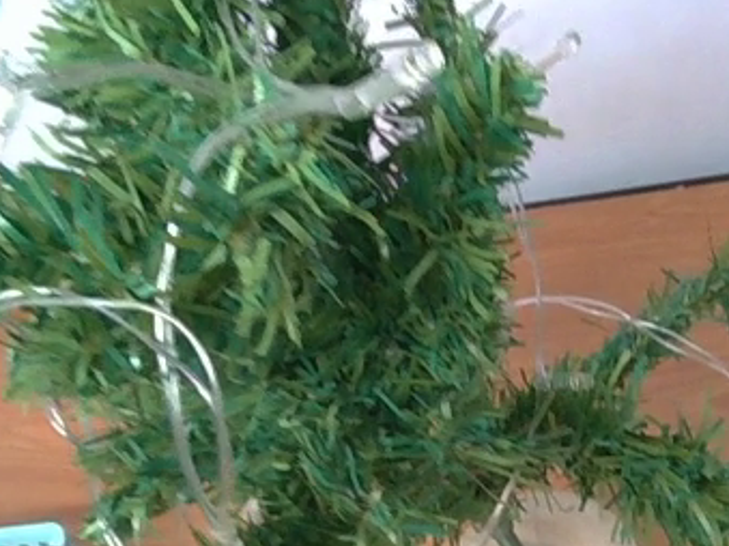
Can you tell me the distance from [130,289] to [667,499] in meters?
0.141

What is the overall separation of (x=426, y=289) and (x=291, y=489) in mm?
63

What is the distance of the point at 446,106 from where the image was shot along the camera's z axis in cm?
18.9

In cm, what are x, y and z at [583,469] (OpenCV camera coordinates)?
(5.9, 5.3, 22.1)

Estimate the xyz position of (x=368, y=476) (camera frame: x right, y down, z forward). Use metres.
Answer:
(0.001, 0.044, 0.180)

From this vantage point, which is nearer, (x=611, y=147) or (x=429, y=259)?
(x=429, y=259)

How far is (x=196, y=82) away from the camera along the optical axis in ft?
0.523

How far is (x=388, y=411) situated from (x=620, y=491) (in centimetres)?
7.1

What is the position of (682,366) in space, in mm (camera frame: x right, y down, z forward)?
(184, 54, 475)

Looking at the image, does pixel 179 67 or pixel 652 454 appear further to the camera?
pixel 652 454

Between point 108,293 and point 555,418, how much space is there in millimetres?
125

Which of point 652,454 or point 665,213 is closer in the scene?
point 652,454

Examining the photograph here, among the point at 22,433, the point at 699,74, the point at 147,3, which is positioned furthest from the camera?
the point at 22,433

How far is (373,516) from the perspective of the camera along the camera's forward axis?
0.596 ft

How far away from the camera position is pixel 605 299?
539 millimetres

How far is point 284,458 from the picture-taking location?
0.221 metres

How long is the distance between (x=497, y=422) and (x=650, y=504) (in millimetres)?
62

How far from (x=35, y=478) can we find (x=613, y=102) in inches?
20.43

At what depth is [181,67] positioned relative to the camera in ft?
0.560

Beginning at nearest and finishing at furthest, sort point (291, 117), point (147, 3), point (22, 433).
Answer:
1. point (291, 117)
2. point (147, 3)
3. point (22, 433)

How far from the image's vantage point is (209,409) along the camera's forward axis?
17.1 cm

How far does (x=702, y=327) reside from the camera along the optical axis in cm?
48.9

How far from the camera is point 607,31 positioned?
1.812 ft
